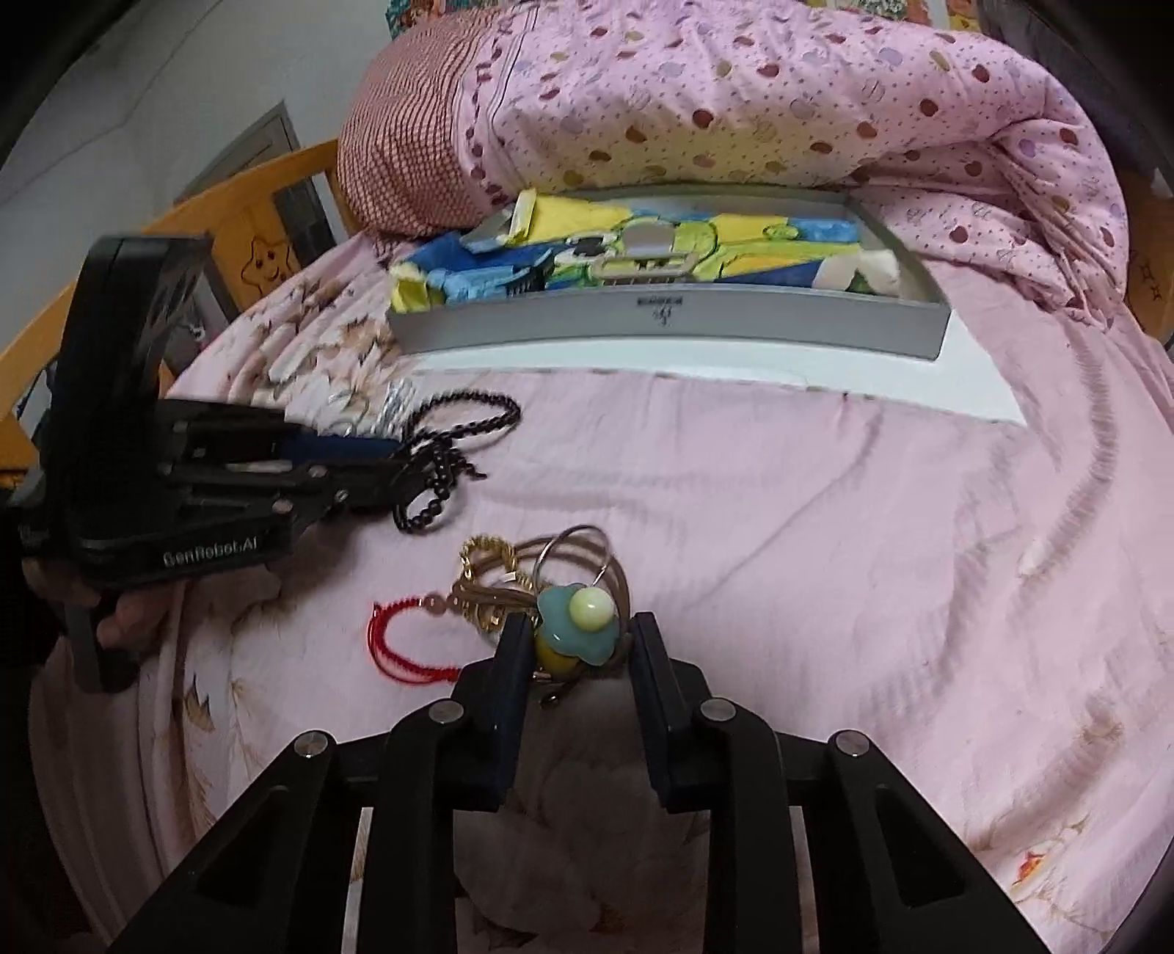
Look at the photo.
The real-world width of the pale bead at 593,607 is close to 0.012 metres.
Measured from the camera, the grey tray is 0.211 metres away.
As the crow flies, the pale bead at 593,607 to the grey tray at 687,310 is 0.170 metres.
